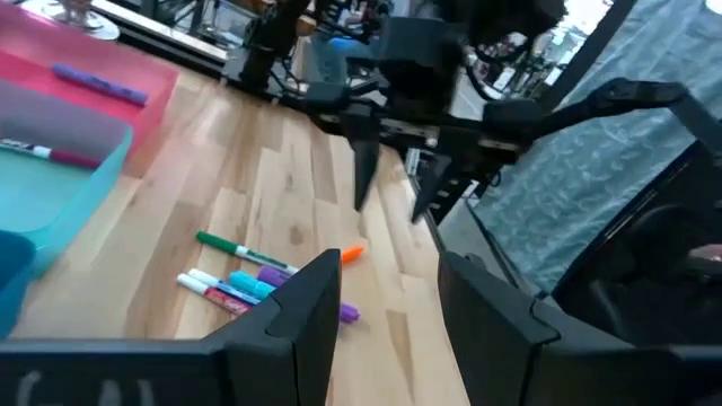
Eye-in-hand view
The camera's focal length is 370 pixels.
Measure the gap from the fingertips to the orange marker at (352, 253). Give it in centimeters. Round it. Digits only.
39

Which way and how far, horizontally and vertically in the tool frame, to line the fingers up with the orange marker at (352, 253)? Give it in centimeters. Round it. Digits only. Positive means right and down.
(-3, 18)

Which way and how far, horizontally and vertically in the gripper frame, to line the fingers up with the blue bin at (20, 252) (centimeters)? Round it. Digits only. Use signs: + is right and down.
(-25, 6)

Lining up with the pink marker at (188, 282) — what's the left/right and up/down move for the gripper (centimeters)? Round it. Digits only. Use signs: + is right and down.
(-18, 14)

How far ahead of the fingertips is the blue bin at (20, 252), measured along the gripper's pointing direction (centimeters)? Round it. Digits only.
13

